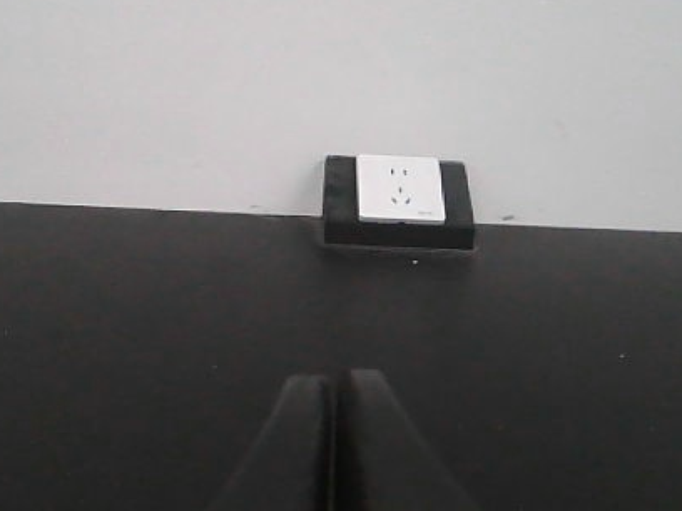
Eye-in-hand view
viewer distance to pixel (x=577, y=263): 790 mm
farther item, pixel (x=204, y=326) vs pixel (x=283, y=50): Pixel (x=283, y=50)
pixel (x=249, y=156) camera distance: 849 mm
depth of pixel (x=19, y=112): 818 mm
